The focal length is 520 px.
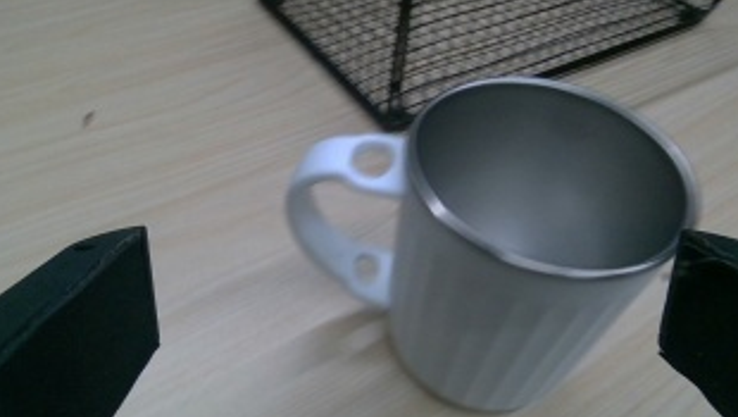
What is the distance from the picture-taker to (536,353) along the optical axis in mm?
163

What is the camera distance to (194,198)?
0.274 metres

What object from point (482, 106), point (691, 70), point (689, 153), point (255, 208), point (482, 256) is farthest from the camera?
point (691, 70)

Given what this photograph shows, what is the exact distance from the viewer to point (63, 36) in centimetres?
37.5

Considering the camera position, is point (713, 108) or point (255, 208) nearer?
point (255, 208)

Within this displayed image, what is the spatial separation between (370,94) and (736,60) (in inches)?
11.59

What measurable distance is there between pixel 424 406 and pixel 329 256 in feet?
0.232

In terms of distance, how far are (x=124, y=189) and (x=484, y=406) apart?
8.30 inches

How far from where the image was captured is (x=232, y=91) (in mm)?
339

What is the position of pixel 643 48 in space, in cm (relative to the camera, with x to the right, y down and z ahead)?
(21.4, -12.4, 40.5)

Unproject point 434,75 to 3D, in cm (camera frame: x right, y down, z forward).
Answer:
(4.5, -9.2, 36.1)

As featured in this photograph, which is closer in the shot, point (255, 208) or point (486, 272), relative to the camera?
point (486, 272)

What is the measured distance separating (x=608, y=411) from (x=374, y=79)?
242 millimetres

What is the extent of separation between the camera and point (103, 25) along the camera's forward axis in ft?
1.279

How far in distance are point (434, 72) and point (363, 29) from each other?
74 millimetres

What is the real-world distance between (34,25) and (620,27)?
1.491 ft

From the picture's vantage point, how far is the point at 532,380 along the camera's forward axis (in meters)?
0.178

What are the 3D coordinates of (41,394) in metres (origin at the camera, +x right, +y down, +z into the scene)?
(-0.039, 0.022, 0.060)

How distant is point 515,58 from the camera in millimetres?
381

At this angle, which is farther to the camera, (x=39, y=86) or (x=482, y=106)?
(x=39, y=86)

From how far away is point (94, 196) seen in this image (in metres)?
0.271

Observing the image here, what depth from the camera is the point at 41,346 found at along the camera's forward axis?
60 millimetres

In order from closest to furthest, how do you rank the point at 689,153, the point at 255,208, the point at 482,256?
the point at 482,256 < the point at 255,208 < the point at 689,153
